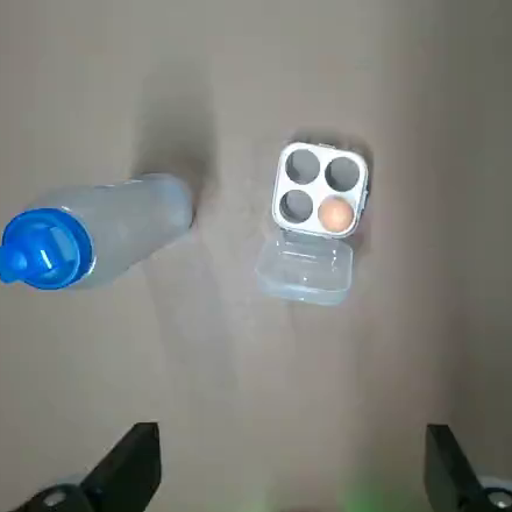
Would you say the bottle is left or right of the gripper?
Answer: left
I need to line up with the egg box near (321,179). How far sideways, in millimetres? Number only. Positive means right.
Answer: 4
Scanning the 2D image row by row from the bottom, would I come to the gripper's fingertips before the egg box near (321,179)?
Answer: yes
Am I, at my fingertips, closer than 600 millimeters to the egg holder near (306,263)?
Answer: yes
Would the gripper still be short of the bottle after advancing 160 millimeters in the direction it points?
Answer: yes
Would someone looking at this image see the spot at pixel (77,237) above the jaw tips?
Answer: yes
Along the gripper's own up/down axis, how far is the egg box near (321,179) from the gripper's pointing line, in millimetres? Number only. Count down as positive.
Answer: -125
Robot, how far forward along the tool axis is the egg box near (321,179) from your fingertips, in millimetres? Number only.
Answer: 396
